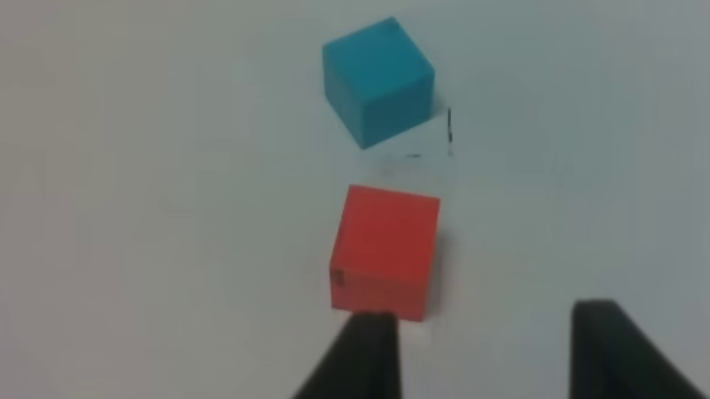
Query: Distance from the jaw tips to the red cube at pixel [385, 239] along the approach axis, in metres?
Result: ~0.220 m
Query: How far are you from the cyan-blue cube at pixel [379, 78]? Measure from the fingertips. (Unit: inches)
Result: ~11.9 in
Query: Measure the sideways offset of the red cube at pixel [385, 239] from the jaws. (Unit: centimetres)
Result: left: 2.2 cm
